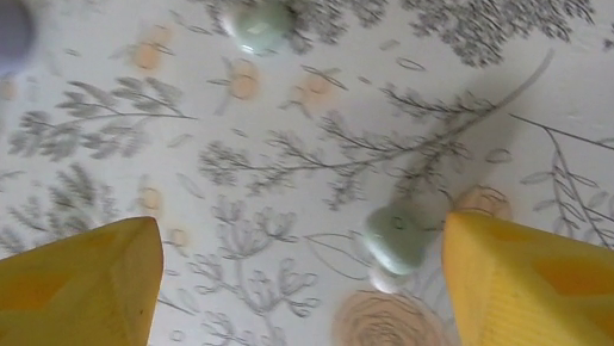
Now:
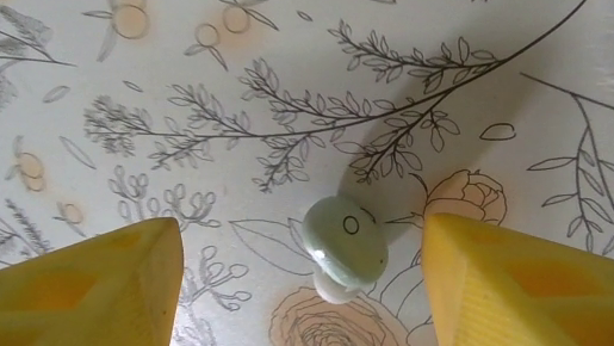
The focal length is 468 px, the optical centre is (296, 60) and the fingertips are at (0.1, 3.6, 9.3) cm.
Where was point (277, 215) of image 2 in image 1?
[342, 229]
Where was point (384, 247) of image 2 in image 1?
[423, 249]
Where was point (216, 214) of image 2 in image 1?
[295, 231]
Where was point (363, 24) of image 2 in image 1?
[403, 84]
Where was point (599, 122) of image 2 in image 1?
[564, 146]
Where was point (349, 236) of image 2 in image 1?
[398, 231]
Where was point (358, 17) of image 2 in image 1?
[400, 80]
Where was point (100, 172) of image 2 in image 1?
[206, 201]
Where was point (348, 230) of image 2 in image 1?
[397, 226]
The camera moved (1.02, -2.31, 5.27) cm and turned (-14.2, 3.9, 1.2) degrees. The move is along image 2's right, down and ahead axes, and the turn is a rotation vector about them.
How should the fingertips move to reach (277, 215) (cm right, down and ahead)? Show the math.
Same point in image 1: (342, 229)
Lens distortion: small
Without the rotation = (342, 229) rotated by (14.2, -3.9, -1.2) degrees = (310, 105)
Disparity in y = 105 - 215 = -110 px
Pixels from centre = 105 - 60 = 45 px
Depth = (focal length · move down - pixels from centre · move ahead) / disparity = (468 · (-2.31) - 45 · 5.27) / (-110) = (-1081.08 - 237.15) / (-110) = -1318.23 / (-110) = 12.0 cm
Right of the camera = (x - centre x) · depth / focal length = (277 - 296) · 12.0 / 468 = -0.5 cm
Down from the camera = (y - centre y) · depth / focal length = (215 - 60) · 12.0 / 468 = 4.0 cm
From the fingertips = (right, down, depth) - fingertips = (-0.5, 4.0, 12.0) - (0.1, 3.6, 9.3) = (-0.6, 0.4, 2.7) cm
Would closing now pinch that exact spot? no
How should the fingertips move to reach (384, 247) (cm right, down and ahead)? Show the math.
Same point in image 1: (423, 249)
Lens distortion: small
Without the rotation = (423, 249) rotated by (14.2, -3.9, -1.2) degrees = (385, 120)
Disparity in y = 120 - 247 = -127 px
Pixels from centre = 120 - 60 = 60 px
Depth = (focal length · move down - pixels from centre · move ahead) / disparity = (468 · (-2.31) - 60 · 5.27) / (-127) = (-1081.08 - 316.2) / (-127) = -1397.28 / (-127) = 11.0 cm
Right of the camera = (x - centre x) · depth / focal length = (384 - 296) · 11.0 / 468 = 2.1 cm
Down from the camera = (y - centre y) · depth / focal length = (247 - 60) · 11.0 / 468 = 4.4 cm
From the fingertips = (right, down, depth) - fingertips = (2.1, 4.4, 11.0) - (0.1, 3.6, 9.3) = (2.0, 0.8, 1.7) cm
Would closing now pinch that exact spot? maybe
